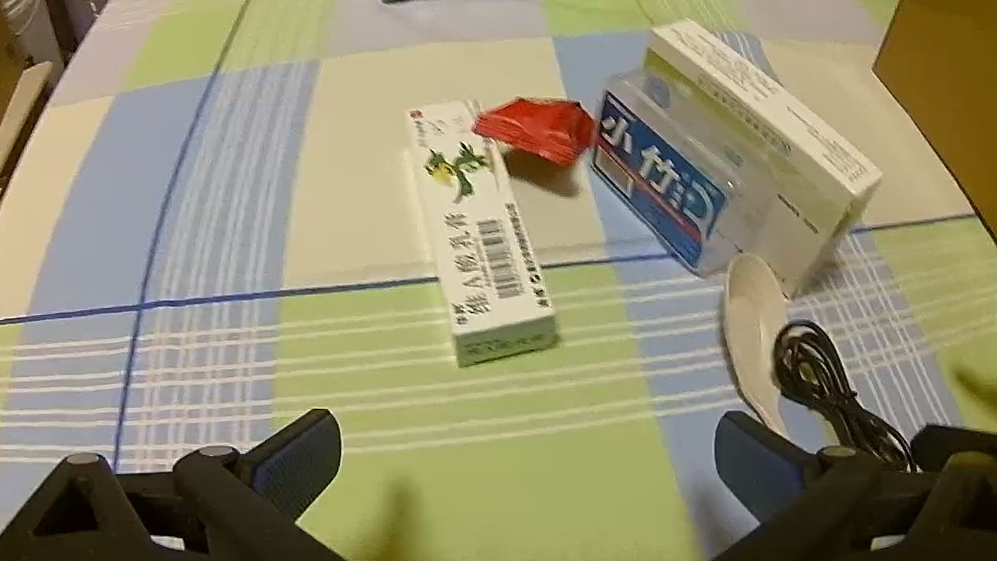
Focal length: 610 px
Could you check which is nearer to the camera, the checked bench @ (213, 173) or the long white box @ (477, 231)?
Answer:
The long white box is closest.
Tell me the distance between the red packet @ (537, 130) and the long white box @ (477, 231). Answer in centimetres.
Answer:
6.0 centimetres or so.
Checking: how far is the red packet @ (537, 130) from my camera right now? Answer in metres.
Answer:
Looks like 0.266 metres.
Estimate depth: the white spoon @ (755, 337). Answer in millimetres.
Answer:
That's 244 millimetres.
